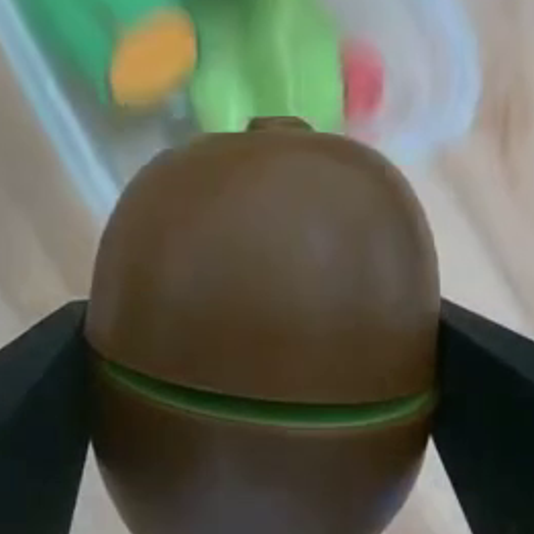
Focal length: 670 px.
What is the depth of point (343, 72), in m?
0.219
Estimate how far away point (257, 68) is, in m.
0.189
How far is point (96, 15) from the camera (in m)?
0.174
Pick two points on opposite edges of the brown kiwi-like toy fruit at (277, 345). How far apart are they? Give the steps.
Actual size ≈ 4.6 cm
Edges: (90, 345), (435, 345)
Apparent size = 435 − 90 = 345 px
